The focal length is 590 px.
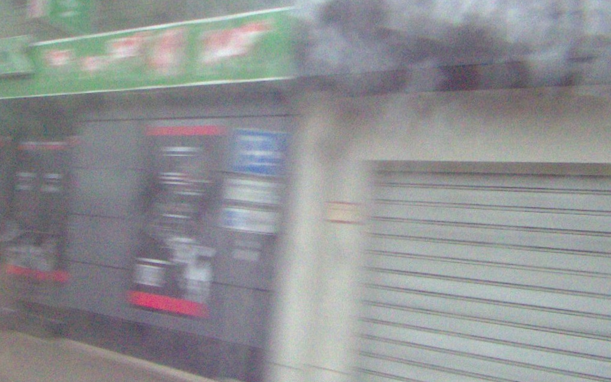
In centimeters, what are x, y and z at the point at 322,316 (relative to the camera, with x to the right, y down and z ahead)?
(17, 123, 593)

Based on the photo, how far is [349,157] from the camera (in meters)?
6.08

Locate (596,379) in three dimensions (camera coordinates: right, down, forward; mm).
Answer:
(2444, 1534, 5005)

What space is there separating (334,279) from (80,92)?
12.2ft

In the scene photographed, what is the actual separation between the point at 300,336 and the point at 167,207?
2.15 meters

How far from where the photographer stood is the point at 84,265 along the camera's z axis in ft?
23.5

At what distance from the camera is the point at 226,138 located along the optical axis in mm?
6226

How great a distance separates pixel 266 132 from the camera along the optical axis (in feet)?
19.0

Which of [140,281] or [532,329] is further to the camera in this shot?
[140,281]

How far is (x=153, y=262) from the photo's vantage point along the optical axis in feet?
21.9

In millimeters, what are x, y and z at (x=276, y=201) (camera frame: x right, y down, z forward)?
(-284, 103, 5788)

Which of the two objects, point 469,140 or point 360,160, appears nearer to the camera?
point 469,140

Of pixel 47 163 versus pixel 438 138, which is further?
pixel 47 163

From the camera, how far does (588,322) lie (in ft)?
16.7

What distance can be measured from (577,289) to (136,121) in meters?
4.97

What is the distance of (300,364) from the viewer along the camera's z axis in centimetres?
571

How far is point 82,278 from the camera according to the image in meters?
7.06

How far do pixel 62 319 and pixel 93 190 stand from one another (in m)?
1.63

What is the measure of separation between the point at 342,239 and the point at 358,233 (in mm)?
172

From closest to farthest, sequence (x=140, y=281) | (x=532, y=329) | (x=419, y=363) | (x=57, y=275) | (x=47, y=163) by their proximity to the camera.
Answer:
1. (x=532, y=329)
2. (x=419, y=363)
3. (x=140, y=281)
4. (x=57, y=275)
5. (x=47, y=163)

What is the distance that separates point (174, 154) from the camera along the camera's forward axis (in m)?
6.74

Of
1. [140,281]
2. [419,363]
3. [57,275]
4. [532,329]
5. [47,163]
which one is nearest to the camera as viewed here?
[532,329]

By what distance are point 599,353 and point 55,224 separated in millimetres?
7108
